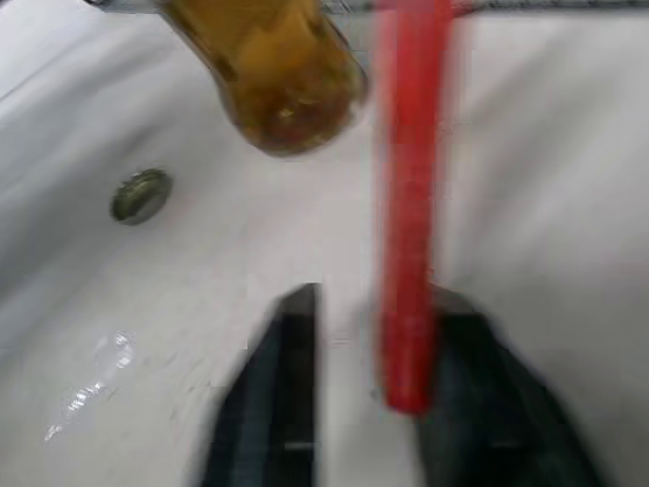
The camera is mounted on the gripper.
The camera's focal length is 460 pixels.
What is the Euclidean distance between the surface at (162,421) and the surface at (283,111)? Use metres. 0.118
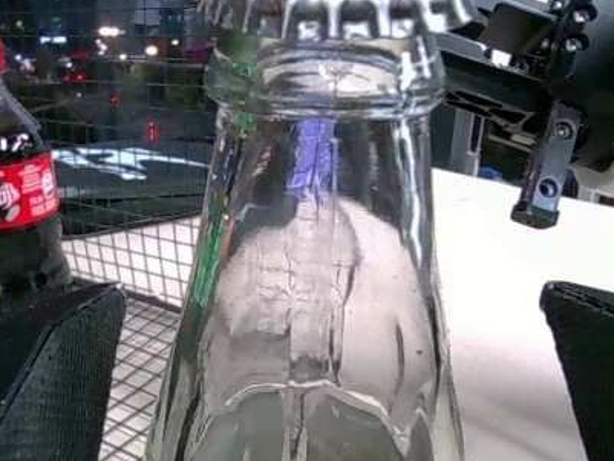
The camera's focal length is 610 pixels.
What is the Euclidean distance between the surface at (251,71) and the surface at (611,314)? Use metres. 0.058
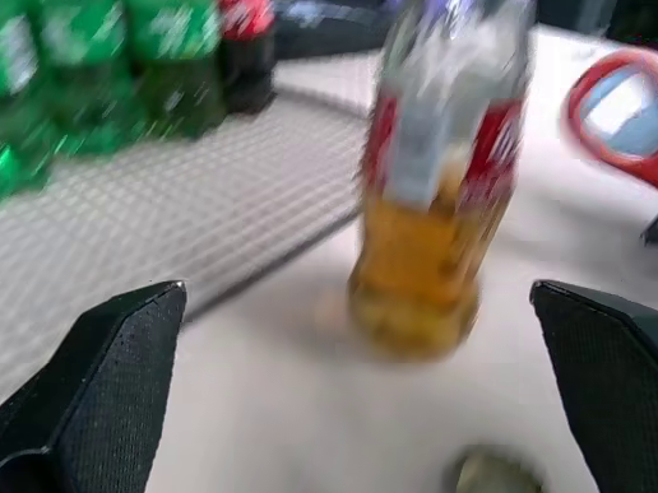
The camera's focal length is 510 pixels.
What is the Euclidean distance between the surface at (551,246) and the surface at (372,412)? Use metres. 0.148
